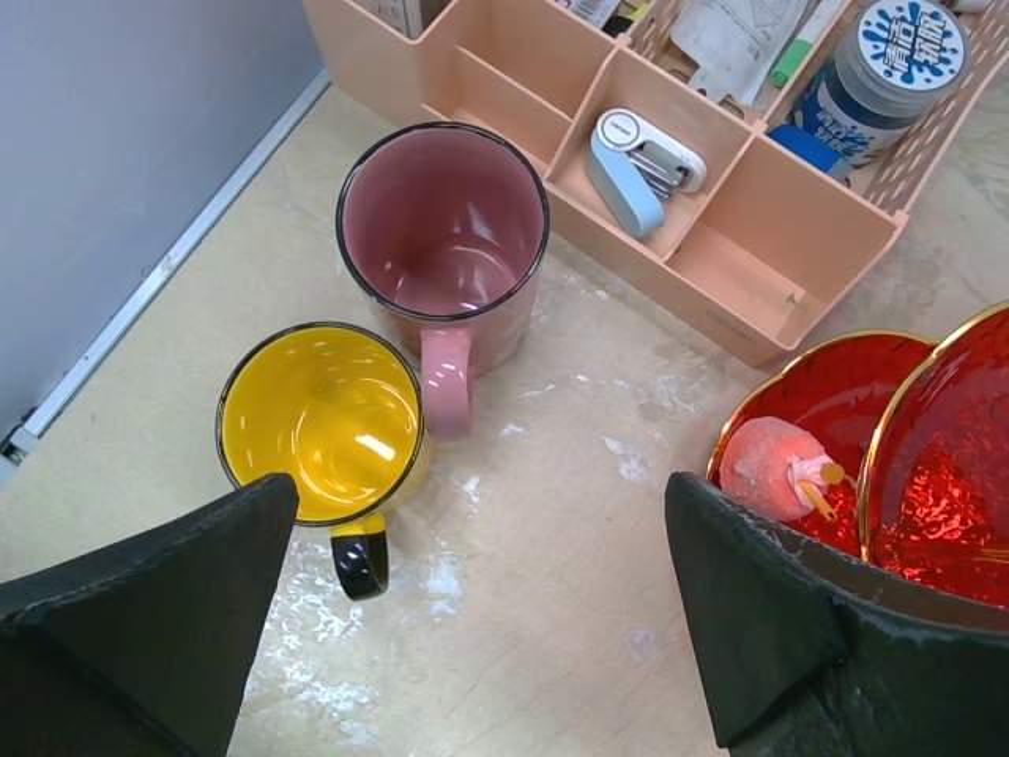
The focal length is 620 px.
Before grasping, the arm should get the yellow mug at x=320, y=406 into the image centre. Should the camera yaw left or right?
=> left
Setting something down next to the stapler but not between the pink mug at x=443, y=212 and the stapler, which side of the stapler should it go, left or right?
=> right
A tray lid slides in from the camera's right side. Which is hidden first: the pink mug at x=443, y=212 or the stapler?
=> the stapler
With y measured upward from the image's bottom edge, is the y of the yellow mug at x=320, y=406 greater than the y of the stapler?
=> no
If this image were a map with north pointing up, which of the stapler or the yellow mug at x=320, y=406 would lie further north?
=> the stapler
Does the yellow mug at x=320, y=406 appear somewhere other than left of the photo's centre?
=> no
